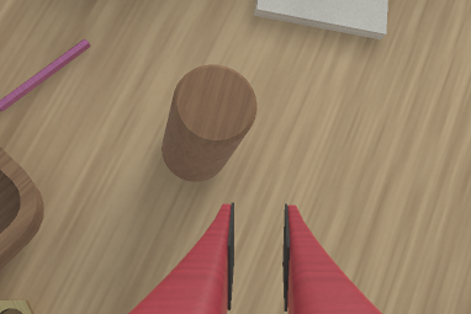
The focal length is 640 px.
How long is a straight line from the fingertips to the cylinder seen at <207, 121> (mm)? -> 72 millimetres
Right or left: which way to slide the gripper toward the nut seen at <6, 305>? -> left
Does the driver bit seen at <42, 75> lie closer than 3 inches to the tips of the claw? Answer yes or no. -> no
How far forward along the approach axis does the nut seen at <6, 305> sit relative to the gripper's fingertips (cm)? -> 6.3 centimetres
